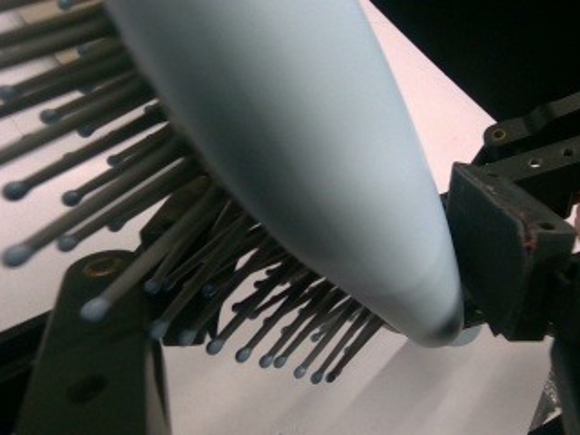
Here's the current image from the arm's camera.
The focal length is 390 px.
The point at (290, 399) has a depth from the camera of 7 in.
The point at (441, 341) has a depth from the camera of 4 in.
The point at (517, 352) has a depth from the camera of 10 in.
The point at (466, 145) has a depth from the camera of 15 in.
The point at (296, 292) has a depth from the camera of 4 in.
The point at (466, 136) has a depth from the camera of 15 in.
